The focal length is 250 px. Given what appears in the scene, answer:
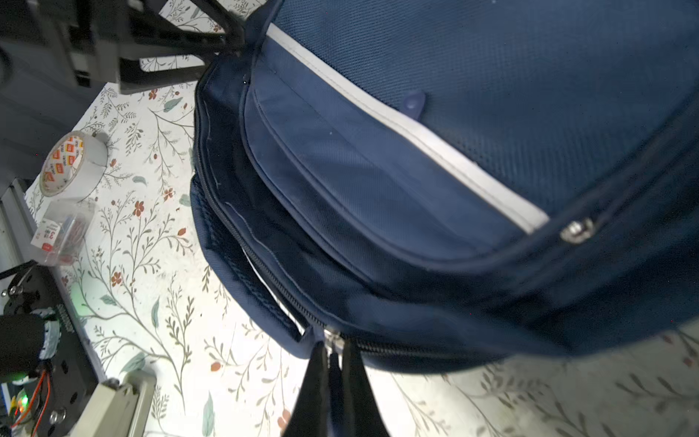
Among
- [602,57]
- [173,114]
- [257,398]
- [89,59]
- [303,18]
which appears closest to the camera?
[602,57]

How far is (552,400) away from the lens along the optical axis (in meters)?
0.15

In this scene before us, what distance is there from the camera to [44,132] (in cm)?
38.8

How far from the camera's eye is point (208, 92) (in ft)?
0.64

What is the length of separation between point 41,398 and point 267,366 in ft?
0.86

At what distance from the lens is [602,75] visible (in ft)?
0.29

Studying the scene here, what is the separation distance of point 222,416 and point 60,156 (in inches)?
16.38

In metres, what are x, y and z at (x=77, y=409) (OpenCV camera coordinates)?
(-0.263, 0.173, 0.231)

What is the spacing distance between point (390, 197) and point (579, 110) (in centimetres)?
7.0

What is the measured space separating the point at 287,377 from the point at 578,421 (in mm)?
180

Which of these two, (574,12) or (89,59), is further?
(89,59)

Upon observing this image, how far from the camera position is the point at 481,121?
9.9cm

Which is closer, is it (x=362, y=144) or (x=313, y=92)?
(x=362, y=144)

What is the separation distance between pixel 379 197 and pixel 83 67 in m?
0.18

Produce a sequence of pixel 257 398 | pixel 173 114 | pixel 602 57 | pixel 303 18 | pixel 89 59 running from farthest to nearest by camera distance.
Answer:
pixel 173 114 → pixel 257 398 → pixel 303 18 → pixel 89 59 → pixel 602 57

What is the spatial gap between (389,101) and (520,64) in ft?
0.17

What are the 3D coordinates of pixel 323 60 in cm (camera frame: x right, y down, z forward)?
(-1.7, -9.3, 15.4)

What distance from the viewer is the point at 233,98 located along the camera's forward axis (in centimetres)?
20.5

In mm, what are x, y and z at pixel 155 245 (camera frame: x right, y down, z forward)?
(-213, 27, 264)

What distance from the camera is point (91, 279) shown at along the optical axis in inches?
11.02

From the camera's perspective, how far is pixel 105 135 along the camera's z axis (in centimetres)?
34.5

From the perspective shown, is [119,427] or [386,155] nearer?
[386,155]

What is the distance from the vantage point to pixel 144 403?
8.42 inches
